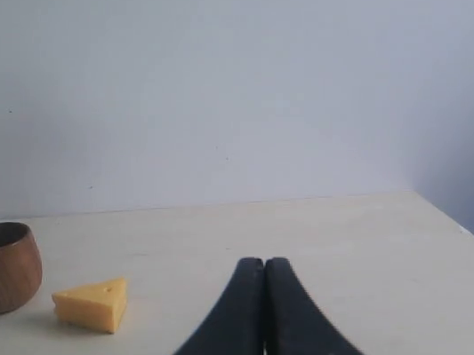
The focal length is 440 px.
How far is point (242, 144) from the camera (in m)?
0.67
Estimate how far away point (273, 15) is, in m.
0.61
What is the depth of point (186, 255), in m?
0.56
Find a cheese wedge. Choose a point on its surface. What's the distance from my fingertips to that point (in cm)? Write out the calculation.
Where the fingertips would meet: pixel (265, 291), depth ≈ 12.0 cm
Cheese wedge: pixel (94, 307), depth ≈ 42.5 cm
Ahead = object depth - fingertip depth = 42.5 - 12.0 = 30.5 cm
Right of the fingertips ≈ -16.1 cm
Down from the fingertips ≈ 10.1 cm
Distance = √(ahead² + right² + down²) = √(30.5² + (-16.1)² + 10.1²) = 35.9 cm
